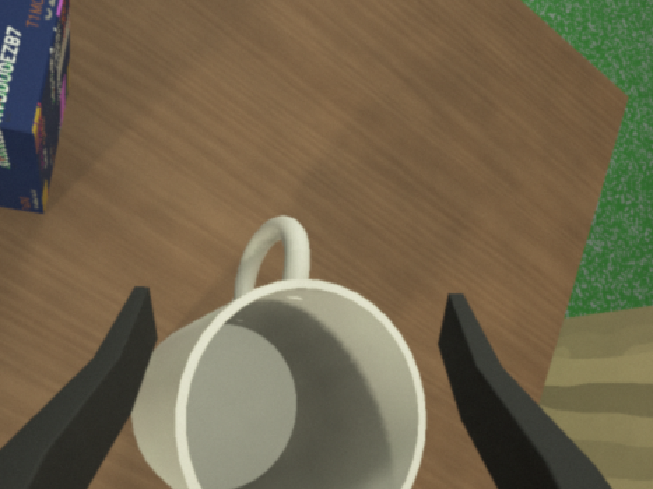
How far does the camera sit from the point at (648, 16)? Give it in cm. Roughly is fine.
202cm.
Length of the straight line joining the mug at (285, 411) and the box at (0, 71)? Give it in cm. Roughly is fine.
Just about 20cm.
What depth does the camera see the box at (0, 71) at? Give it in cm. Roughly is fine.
Somewhere near 17cm.
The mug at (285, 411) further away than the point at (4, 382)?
yes
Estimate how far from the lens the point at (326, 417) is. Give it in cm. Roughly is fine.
Roughly 25cm from the viewpoint.
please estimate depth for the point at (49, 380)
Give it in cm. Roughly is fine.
Its depth is about 24cm.
